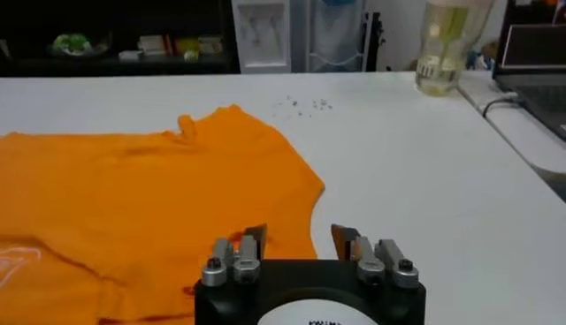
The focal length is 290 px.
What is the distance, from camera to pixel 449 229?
337 millimetres

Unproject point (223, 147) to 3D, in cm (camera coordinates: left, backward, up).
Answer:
(10.1, -47.3, 3.2)

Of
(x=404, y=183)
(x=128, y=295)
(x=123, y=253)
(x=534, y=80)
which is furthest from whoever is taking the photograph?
(x=534, y=80)

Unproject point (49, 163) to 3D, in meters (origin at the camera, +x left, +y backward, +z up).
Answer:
(0.371, -0.453, 0.005)

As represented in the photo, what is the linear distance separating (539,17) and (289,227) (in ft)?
2.17

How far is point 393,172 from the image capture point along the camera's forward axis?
0.42 m

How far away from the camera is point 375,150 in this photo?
46.1 cm

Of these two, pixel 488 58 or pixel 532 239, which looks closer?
pixel 532 239

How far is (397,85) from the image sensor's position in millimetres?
631

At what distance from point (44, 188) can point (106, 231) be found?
151 mm

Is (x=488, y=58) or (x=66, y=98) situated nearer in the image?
(x=66, y=98)

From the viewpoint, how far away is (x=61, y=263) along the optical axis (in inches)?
12.30

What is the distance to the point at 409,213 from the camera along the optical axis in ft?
1.18

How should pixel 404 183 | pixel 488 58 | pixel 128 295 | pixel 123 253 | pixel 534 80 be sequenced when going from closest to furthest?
1. pixel 128 295
2. pixel 123 253
3. pixel 404 183
4. pixel 534 80
5. pixel 488 58

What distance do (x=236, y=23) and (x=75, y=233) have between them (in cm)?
146.6

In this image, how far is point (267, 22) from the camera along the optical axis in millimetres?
1544

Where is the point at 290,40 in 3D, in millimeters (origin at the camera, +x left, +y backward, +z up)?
(-28, -1608, 704)

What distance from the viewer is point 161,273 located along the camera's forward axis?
0.29 meters

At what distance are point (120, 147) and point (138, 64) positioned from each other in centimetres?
157.5

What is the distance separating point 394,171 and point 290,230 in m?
0.18

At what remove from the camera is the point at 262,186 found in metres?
0.40

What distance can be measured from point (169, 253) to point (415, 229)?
28.0 centimetres
